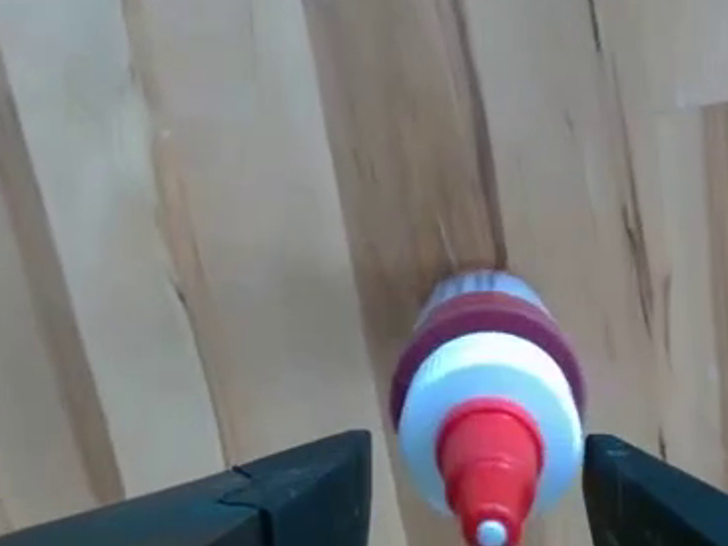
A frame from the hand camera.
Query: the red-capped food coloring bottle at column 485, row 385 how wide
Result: 4 centimeters
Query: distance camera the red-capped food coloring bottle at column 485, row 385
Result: 9 centimeters
